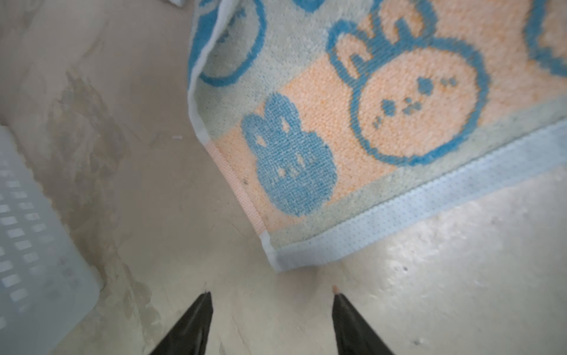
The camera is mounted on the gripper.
Operator: Trimming one side off the image so that the white perforated plastic basket near (48,281) stays in, which side goes, the right or left?
A. right
B. left
Robot: A.
Operator: To get the white perforated plastic basket near (48,281) more centred, should the arm rotate the camera a bit right?
A. no
B. yes
Robot: A.
